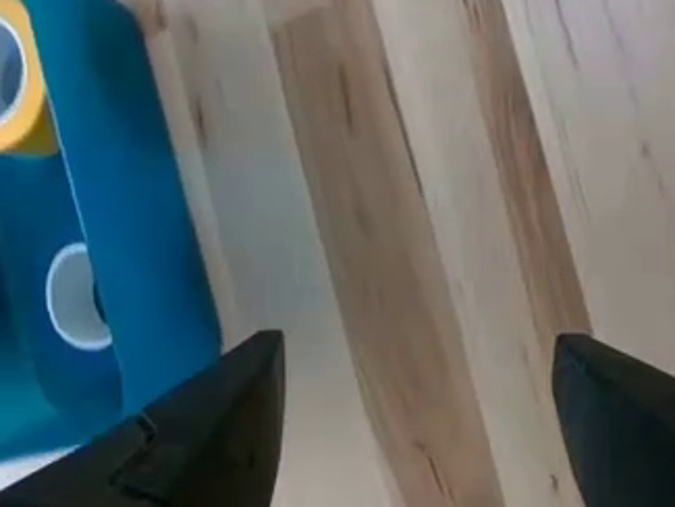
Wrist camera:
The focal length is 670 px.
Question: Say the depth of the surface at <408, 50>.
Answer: 24.3 centimeters.

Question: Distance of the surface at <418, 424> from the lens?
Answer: 24.7 centimeters.

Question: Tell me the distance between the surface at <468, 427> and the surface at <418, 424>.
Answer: 1.9 centimeters.

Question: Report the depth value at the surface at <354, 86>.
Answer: 25.2 centimeters.

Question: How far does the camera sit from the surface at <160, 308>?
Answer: 24.8 centimeters.

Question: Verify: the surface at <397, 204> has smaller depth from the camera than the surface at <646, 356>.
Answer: No.

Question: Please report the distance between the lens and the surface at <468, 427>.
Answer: 23.9 centimeters.

